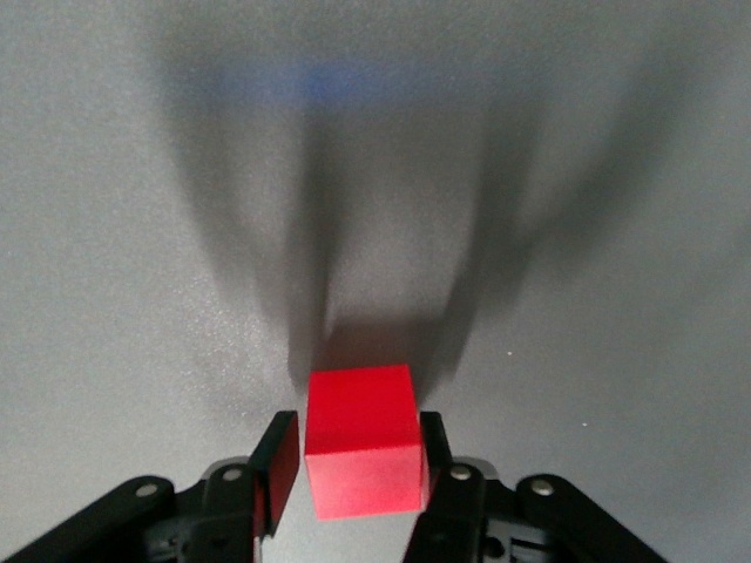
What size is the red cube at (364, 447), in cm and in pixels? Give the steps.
Physical span ≈ 4.6 cm
Endpoints: (356, 369), (371, 513)
Span in the image = √((371 − 356)² + (513 − 369)²) = 145 px
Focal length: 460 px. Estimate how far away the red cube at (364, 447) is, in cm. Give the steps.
Distance from the camera = focal length × physical span ÷ span in the image = 460 × 4.6 ÷ 145 = 14.6 cm
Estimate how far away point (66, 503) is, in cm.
19.2
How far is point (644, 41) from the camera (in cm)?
11.0
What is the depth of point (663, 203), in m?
0.134
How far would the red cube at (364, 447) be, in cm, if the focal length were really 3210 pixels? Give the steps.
Distance from the camera = focal length × physical span ÷ span in the image = 3210 × 4.6 ÷ 145 = 101.8 cm
